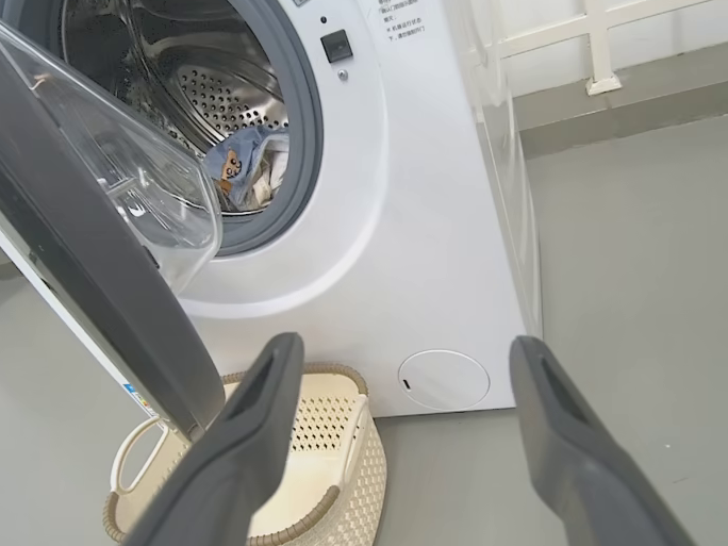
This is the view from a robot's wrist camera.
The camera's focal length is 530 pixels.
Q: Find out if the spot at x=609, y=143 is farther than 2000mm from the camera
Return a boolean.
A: False
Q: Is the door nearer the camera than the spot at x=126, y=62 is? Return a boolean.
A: True
